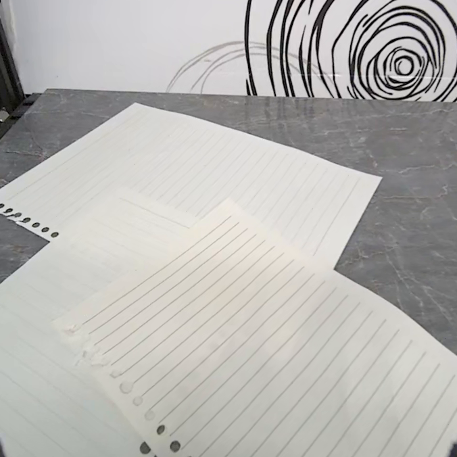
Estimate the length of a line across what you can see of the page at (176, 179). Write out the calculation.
True size ≈ 26.6 cm
Edge pixels: (38, 165), (370, 199)
Apparent size = √((370 - 38)² + (199 - 165)²) = 334 px
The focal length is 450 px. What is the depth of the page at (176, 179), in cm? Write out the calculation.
Depth = focal length × true size / apparent size = 450 × 26.6 / 334 = 35.8 cm
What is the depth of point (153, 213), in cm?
32.7
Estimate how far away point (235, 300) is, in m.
0.267
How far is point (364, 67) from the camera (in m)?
0.478
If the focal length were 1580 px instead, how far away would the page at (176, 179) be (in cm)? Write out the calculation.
Depth = focal length × true size / apparent size = 1580 × 26.6 / 334 = 125.8 cm
